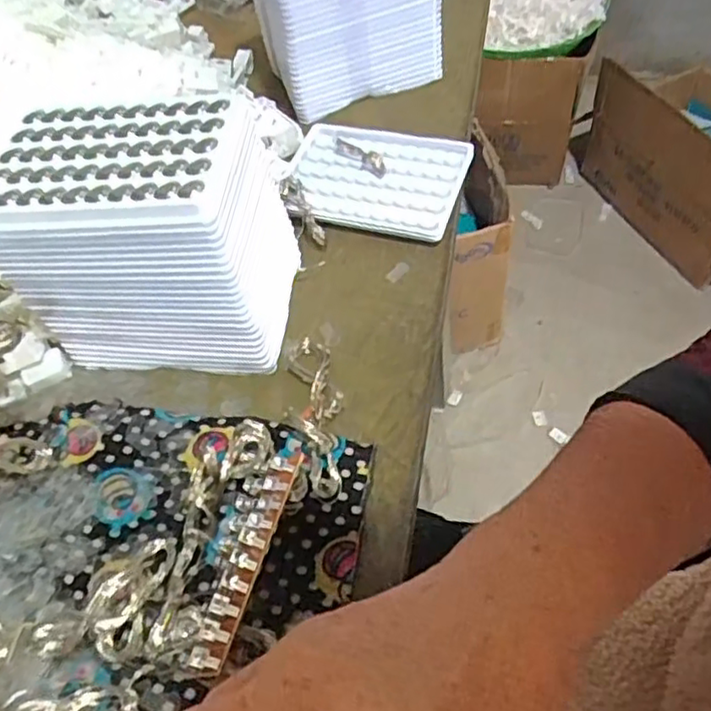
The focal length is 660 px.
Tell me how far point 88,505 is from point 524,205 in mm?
1229

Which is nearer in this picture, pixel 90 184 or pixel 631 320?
pixel 90 184

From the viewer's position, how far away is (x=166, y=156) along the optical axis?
0.325 metres

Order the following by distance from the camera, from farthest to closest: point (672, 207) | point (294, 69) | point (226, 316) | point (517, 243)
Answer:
point (517, 243) → point (672, 207) → point (294, 69) → point (226, 316)

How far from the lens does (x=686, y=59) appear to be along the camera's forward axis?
1447mm

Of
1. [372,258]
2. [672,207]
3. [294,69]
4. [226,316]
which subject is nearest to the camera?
[226,316]

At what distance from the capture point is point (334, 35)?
48.6cm

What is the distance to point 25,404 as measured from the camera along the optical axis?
0.409 meters

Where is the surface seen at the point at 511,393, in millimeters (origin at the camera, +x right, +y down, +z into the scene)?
(274, 65, 1157)

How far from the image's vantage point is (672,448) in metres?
0.280

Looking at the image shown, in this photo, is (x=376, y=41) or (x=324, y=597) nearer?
(x=324, y=597)

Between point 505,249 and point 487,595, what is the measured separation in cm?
84.8

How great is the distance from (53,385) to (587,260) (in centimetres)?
110.9

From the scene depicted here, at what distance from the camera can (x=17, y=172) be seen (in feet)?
1.096

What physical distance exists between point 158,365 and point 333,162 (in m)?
0.197

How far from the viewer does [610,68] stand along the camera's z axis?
1.138m

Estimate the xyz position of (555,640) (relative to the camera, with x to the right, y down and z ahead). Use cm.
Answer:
(6.4, 8.9, 21.5)

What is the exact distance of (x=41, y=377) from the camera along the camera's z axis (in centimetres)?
40.9

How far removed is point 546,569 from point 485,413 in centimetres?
92.8

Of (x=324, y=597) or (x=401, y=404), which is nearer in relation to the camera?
(x=324, y=597)

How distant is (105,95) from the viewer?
44.8 centimetres

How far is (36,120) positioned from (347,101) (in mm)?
255

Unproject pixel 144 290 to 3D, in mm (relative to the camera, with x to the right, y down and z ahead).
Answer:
(-112, -35, 355)
